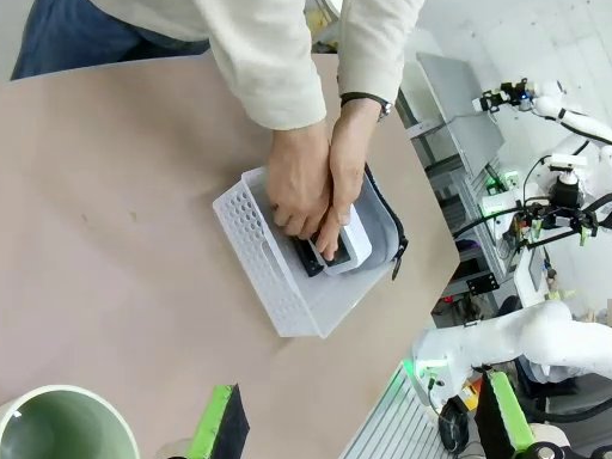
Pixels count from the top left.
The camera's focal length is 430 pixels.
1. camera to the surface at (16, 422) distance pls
278 mm
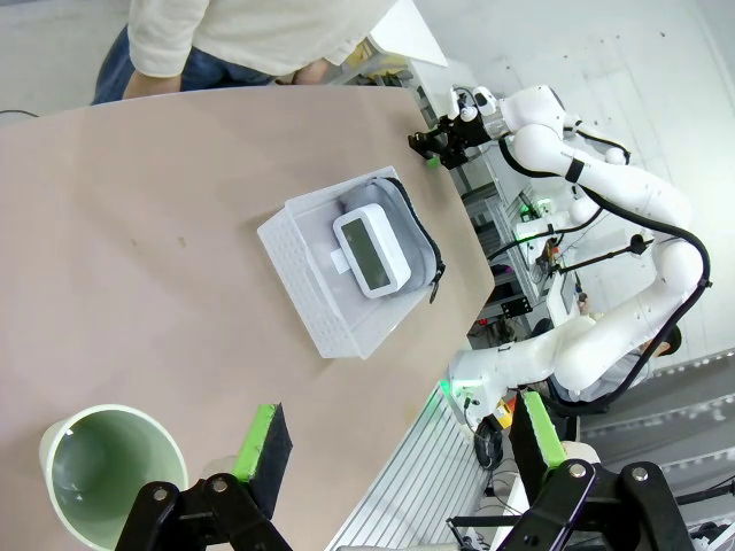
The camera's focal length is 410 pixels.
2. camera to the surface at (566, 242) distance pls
2774 mm
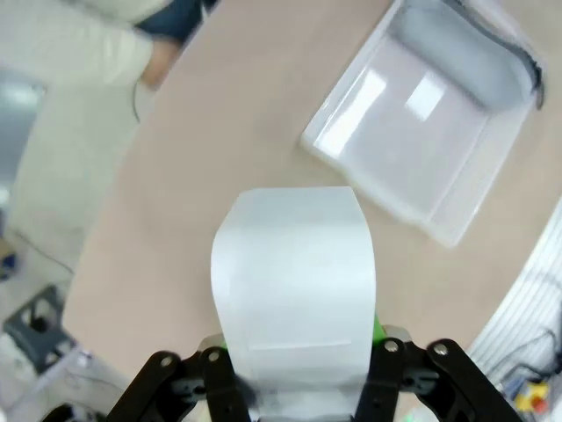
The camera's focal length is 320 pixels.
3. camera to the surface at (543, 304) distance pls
572 mm
